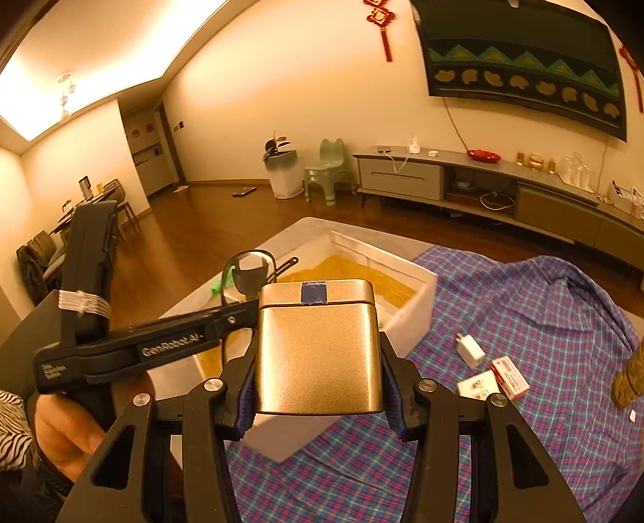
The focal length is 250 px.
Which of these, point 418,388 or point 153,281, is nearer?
point 418,388

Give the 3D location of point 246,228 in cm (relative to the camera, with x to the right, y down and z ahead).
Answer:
(-63.1, -27.6, 202.7)

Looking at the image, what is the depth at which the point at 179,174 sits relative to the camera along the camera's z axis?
450.5cm

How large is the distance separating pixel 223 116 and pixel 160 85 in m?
2.187

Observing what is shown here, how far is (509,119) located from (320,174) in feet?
4.963

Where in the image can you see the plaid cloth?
[546,322]

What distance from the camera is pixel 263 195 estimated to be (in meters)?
2.669

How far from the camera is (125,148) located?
9.486 ft

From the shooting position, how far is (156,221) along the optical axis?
2.968 m

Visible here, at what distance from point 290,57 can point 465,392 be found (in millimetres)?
2604

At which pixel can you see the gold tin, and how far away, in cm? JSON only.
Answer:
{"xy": [318, 346], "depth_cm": 8.2}

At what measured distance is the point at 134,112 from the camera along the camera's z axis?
3.574m

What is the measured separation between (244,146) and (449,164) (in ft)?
8.274

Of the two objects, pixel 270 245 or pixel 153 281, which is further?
pixel 153 281

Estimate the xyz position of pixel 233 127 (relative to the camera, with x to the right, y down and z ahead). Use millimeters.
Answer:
(-1132, -1748, 2790)

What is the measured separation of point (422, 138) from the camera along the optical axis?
1559mm

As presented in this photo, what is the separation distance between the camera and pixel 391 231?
62.24 inches

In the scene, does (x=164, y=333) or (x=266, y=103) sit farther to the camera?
(x=266, y=103)

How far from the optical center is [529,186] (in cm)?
97.1
